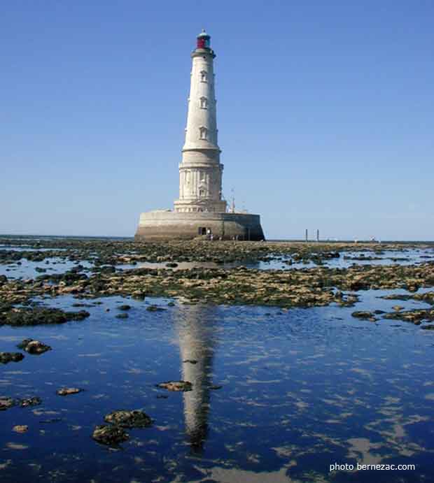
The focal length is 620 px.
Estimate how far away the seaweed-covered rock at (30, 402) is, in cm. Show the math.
Endpoints: (18, 403), (41, 400)
Real span ≈ 34.4 cm
Apparent span = √((41 - 18)² + (403 - 400)²) = 23 px
Depth = focal length · real span / apparent span = 620 · 34.4 / 23 = 927.3 cm
